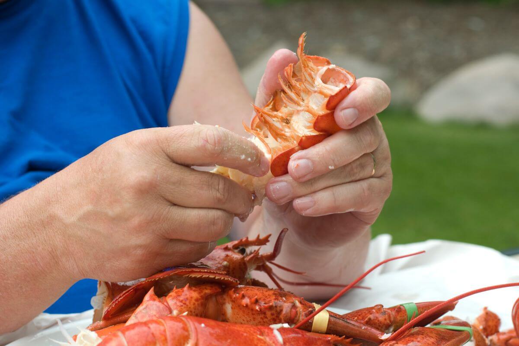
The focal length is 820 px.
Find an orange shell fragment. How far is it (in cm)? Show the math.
Location: (295, 116)
Edges: (245, 187), (332, 64)
Size in the image = √((332 - 245)² + (187 - 64)²) = 151 px
Real size ≈ 10.3 cm
Distance = focal length · real size / size in the image = 820 · 10.3 / 151 = 55.9 cm
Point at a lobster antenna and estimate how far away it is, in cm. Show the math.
Location: (350, 286)
Edges: (293, 327), (424, 251)
Size in the image = √((424 - 293)² + (327 - 251)²) = 151 px
Real size ≈ 8.7 cm
Distance = focal length · real size / size in the image = 820 · 8.7 / 151 = 47.2 cm
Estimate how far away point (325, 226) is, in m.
0.636
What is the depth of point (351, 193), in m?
0.554
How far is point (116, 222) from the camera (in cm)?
48.7
